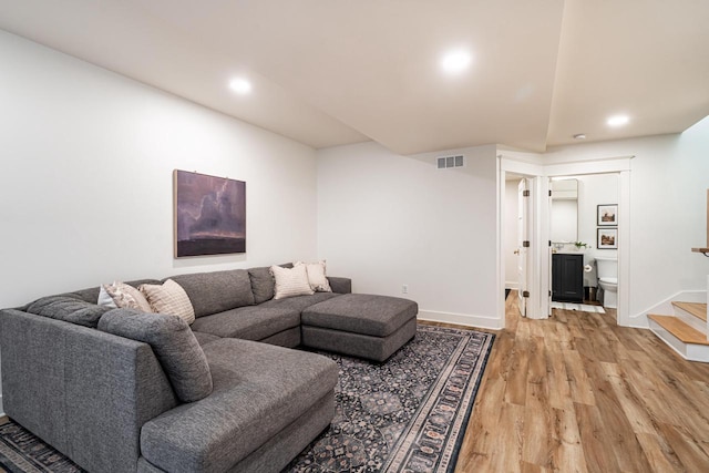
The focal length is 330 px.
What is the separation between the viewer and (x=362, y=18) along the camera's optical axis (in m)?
1.67

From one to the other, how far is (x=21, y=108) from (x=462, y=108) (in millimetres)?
3288

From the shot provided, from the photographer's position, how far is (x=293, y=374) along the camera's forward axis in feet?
5.74

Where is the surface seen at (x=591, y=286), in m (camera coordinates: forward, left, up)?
(5.81, -4.16, -0.88)

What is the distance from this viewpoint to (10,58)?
2201mm

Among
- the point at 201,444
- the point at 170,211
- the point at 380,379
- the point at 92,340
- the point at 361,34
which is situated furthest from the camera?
the point at 170,211

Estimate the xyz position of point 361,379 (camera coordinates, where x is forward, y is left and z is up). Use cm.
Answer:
(268, -6, -116)

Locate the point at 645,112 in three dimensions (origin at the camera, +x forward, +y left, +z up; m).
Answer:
(3.36, -2.96, 1.26)

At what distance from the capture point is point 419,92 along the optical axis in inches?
101

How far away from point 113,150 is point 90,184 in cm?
35

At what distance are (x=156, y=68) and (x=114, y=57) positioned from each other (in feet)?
0.91

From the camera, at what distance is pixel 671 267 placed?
4.08 meters

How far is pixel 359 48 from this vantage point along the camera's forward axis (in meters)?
1.93

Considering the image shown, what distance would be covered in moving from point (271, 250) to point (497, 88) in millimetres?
3175

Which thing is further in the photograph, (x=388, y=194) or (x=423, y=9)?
(x=388, y=194)

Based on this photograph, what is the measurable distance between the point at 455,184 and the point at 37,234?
4121 millimetres

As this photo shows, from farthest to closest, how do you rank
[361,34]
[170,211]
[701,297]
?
[701,297], [170,211], [361,34]

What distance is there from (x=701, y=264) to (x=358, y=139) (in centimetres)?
452

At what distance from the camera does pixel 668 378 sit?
109 inches

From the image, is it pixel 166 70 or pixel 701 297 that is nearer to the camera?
pixel 166 70

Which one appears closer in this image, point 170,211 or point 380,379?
point 380,379

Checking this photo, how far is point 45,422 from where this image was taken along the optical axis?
5.87 feet

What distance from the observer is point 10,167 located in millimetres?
2209
